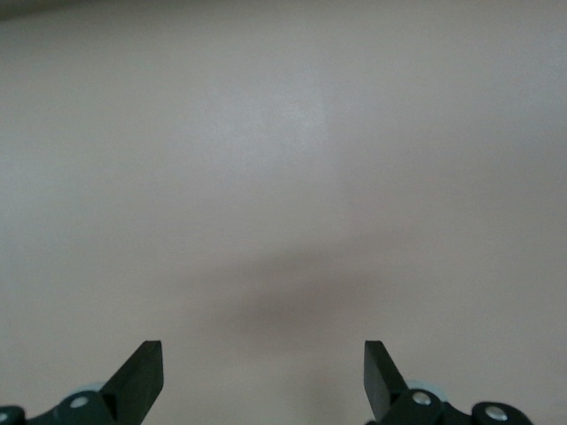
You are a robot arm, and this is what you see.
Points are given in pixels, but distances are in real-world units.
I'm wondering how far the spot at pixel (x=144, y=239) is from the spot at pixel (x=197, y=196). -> It's about 12.4 centimeters.
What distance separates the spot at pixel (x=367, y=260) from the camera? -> It's about 62.1 centimeters away.
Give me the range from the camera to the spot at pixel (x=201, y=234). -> The depth is 61.3 centimeters.
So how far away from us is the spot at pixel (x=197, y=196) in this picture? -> It's about 60.4 centimeters away.
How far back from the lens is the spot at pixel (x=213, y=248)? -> That's 61.6 centimeters.
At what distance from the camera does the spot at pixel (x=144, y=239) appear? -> 61.3 centimeters.
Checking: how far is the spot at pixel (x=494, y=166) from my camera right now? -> Its depth is about 60.0 centimeters.
